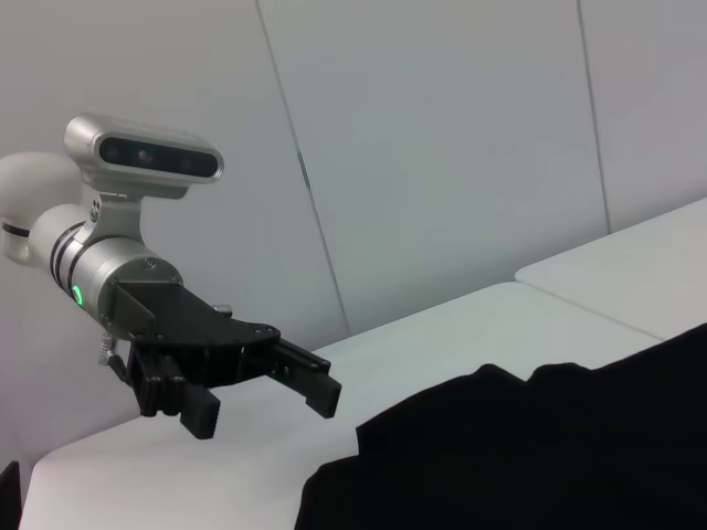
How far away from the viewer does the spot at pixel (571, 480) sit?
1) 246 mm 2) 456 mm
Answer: 2
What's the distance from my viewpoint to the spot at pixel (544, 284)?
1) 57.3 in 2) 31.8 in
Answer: 2
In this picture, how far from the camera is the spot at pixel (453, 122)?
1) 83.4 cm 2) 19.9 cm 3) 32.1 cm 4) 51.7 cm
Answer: 1
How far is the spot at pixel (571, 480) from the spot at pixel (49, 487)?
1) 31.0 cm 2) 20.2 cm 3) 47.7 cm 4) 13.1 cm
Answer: 3
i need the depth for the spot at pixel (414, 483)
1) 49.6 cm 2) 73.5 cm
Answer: 1
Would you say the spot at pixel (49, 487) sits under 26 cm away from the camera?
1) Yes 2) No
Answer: 2
